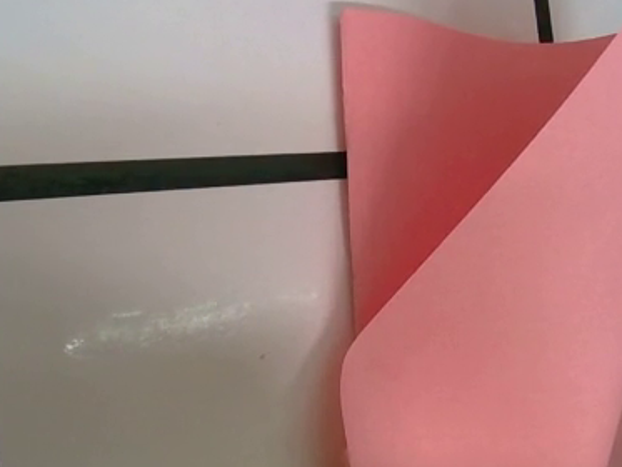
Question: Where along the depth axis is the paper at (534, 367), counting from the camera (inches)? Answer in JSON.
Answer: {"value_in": 4.0}

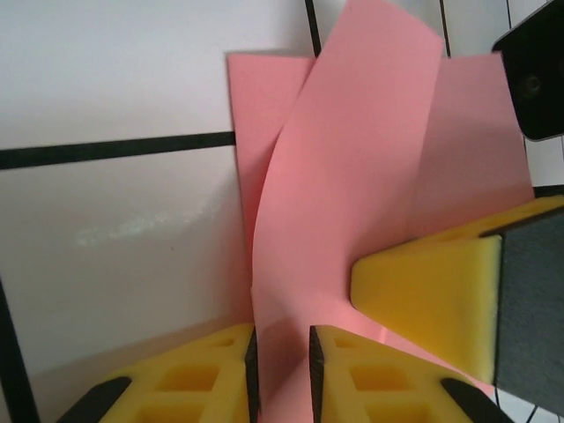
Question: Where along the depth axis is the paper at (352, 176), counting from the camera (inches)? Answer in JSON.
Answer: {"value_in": 4.5}

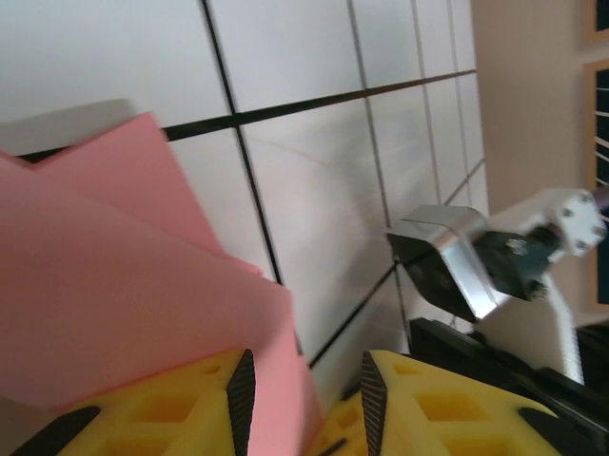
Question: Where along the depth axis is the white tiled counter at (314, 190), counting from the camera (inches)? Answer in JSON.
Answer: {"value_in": 6.2}

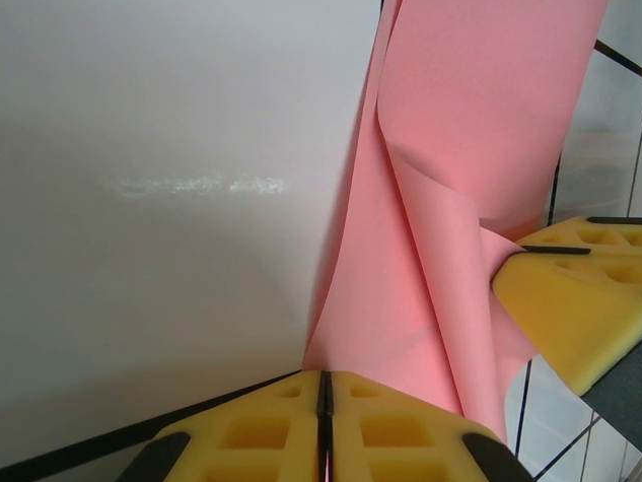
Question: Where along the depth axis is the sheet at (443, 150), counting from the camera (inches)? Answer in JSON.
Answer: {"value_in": 4.3}

